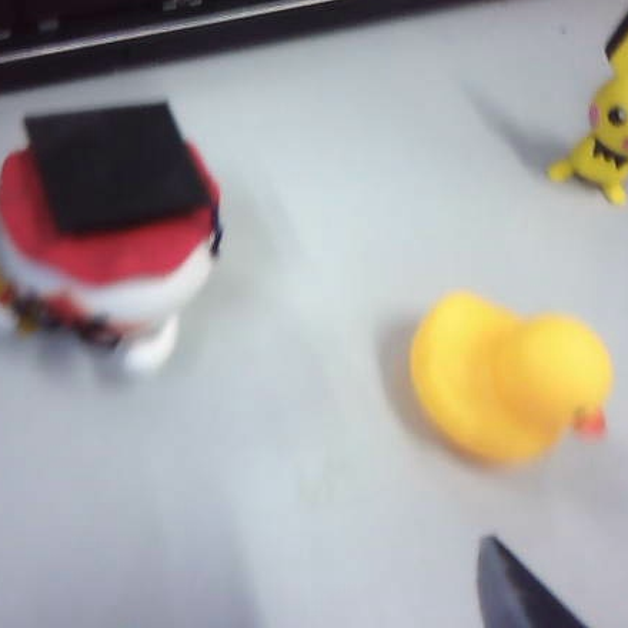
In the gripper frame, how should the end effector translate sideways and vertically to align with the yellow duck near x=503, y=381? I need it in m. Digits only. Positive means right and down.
0.063, 0.022
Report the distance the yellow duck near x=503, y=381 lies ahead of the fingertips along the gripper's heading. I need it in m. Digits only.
0.069
